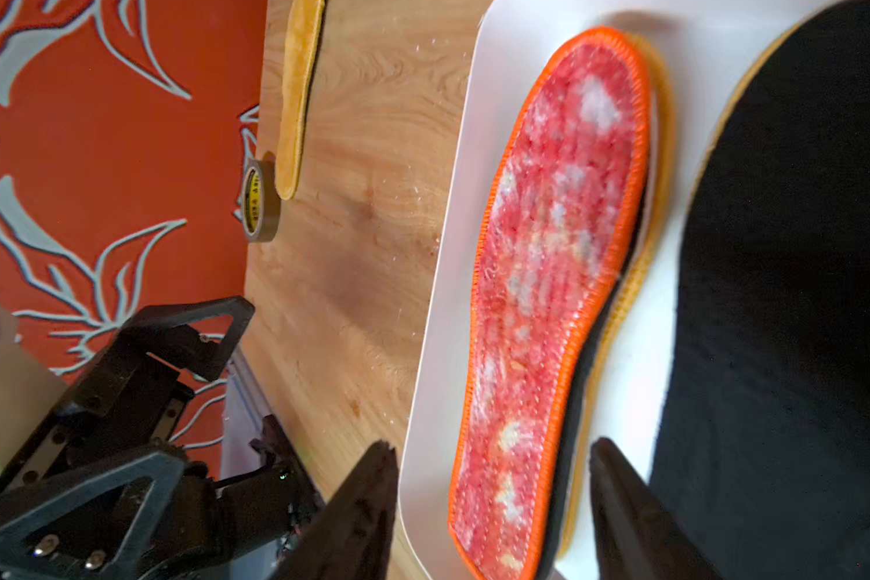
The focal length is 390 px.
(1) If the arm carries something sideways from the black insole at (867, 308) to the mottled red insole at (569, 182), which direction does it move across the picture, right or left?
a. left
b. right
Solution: a
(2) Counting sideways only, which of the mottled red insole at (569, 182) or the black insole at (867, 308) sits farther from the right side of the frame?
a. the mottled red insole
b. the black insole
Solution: a
